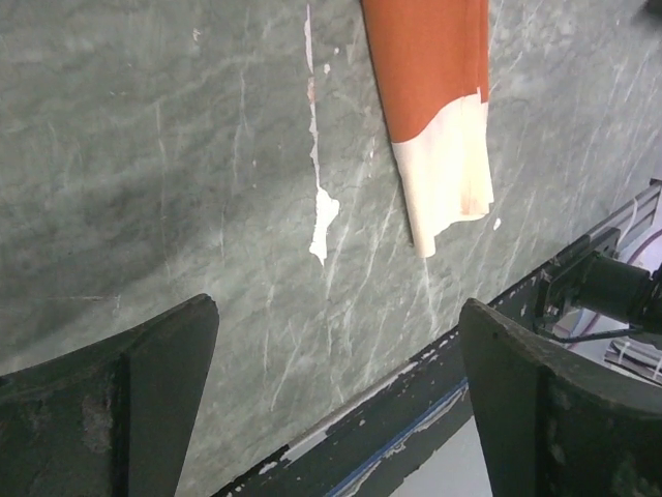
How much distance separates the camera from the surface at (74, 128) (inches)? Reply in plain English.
The surface at (74, 128) is at a depth of 5.5 inches.

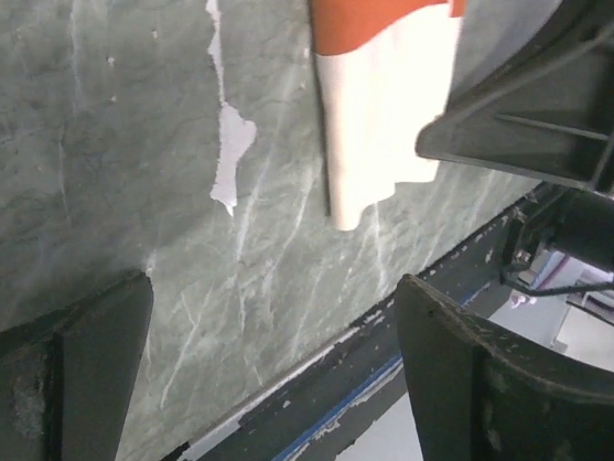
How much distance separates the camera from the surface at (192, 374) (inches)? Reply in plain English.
The surface at (192, 374) is at a depth of 7.5 inches.

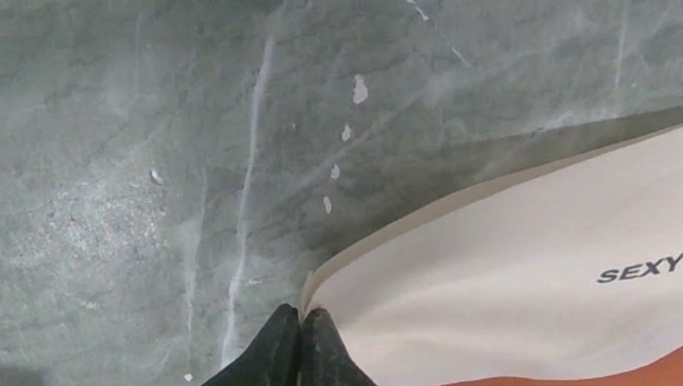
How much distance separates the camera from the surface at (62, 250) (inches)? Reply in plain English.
The surface at (62, 250) is at a depth of 6.2 inches.

